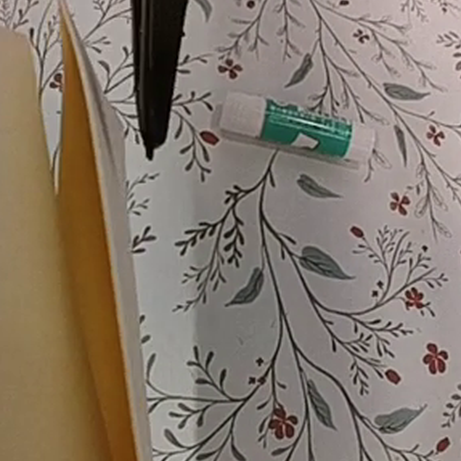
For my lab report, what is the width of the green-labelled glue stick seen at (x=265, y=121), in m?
Something like 0.024 m.
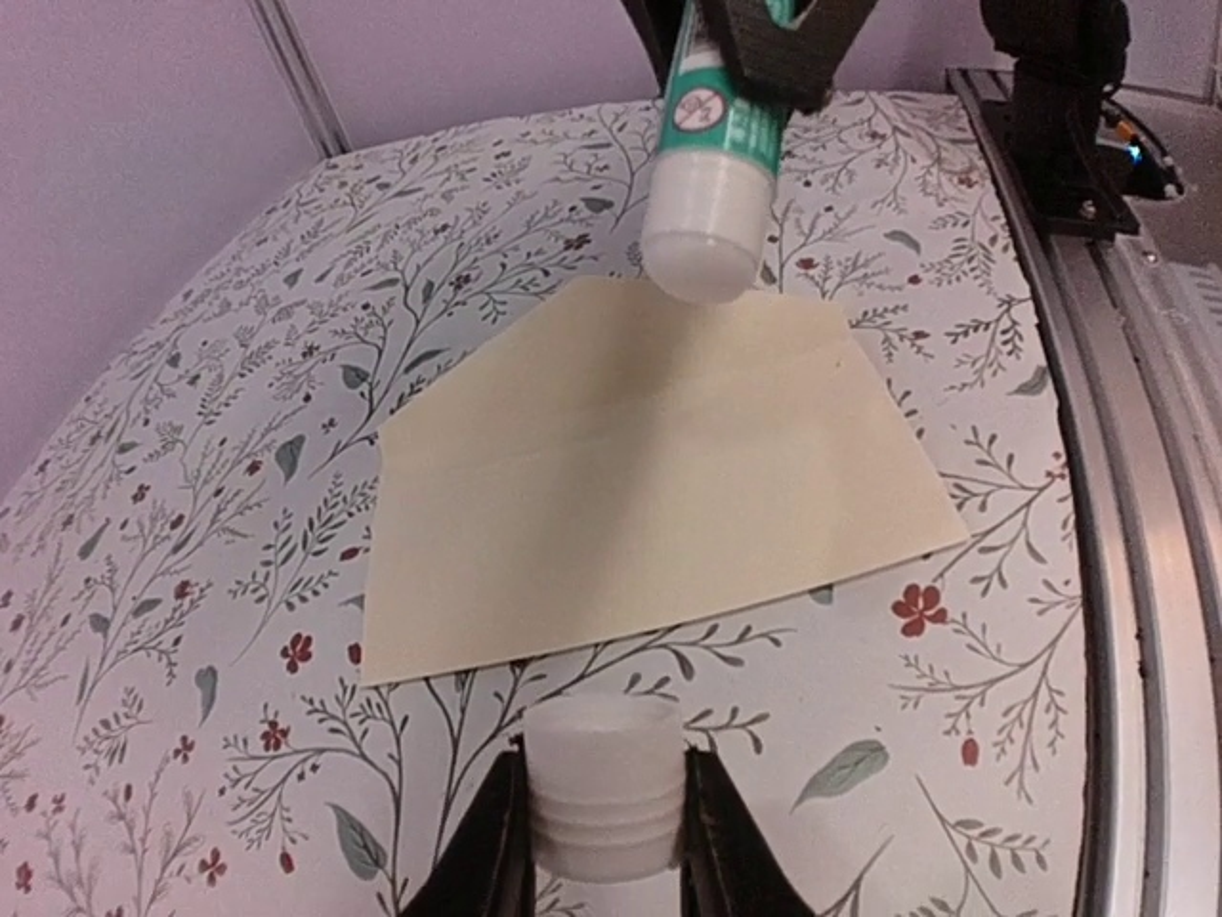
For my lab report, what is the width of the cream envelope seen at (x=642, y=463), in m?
Something like 0.218 m.
